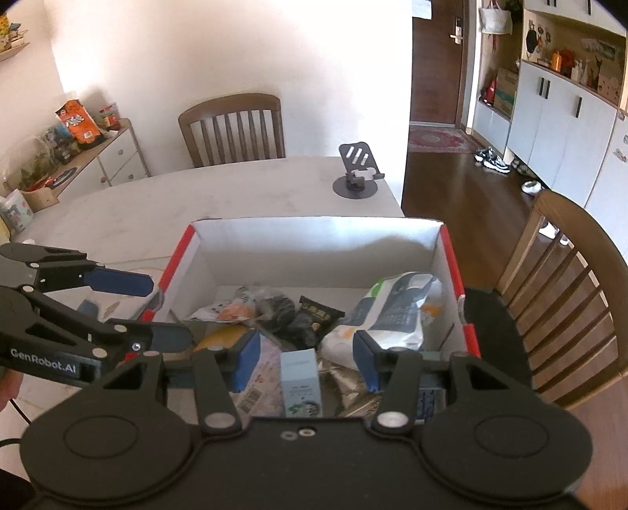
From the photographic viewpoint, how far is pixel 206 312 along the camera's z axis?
312 mm

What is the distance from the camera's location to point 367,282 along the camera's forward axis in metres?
0.355

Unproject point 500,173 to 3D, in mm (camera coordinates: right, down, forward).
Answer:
(1577, -774, 1916)

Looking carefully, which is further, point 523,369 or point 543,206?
point 523,369

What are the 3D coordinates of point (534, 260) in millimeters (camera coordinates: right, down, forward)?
(1307, -48, 1308)

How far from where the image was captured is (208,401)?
62mm

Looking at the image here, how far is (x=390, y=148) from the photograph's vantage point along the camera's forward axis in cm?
124.7

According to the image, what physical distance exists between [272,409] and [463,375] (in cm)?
21.1

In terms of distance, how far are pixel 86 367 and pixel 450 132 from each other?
3135 millimetres

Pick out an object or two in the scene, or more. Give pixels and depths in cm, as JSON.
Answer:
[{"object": "sideboard", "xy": [102, 165], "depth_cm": 92.8}, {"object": "pale blue carton", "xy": [300, 377], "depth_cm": 21.9}, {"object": "box", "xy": [451, 274], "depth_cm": 23.9}, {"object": "dark phone stand", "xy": [359, 173], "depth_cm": 46.6}]

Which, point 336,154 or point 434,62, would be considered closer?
point 336,154

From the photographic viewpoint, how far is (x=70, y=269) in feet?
0.525

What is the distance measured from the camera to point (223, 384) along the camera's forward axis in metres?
0.071

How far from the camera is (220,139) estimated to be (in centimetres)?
118.0

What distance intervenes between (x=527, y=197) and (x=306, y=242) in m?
2.220

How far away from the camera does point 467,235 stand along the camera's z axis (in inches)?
58.34

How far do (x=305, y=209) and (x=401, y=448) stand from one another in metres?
0.461

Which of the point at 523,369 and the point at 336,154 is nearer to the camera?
the point at 523,369
